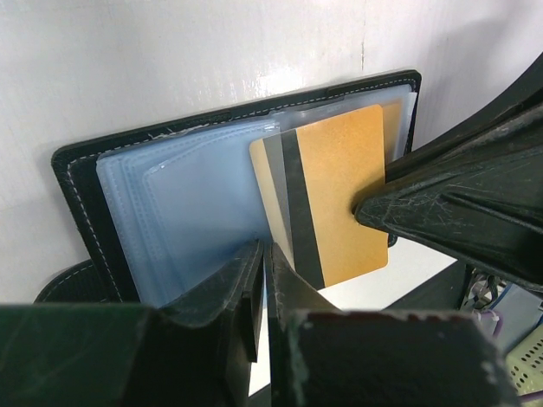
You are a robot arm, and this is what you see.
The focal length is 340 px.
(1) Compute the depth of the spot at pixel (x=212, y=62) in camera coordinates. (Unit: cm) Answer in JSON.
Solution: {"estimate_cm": 11.4}
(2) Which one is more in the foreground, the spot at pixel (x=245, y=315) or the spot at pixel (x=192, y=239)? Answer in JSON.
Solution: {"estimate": "spot at pixel (x=245, y=315)"}
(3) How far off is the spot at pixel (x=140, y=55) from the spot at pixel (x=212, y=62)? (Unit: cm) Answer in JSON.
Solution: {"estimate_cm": 2.3}
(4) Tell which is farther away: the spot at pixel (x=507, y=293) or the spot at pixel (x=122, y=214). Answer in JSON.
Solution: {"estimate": "spot at pixel (x=507, y=293)"}
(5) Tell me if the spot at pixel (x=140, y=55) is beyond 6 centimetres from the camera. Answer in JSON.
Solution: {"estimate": true}
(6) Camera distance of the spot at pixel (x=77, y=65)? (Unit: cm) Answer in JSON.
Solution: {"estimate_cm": 9.5}
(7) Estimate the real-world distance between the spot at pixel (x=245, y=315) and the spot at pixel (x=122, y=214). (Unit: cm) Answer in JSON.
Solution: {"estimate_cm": 5.5}
